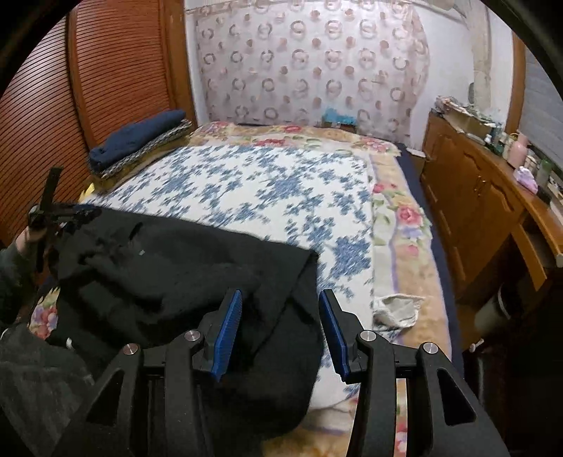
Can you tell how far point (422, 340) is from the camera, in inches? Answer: 15.9 inches
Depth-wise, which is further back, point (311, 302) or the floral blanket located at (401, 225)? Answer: the floral blanket located at (401, 225)
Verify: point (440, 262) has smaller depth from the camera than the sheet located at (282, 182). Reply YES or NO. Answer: NO
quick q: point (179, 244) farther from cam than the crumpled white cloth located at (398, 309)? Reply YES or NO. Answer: NO
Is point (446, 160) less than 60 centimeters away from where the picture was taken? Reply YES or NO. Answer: NO
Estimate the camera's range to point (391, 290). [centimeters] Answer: 51.0 centimeters
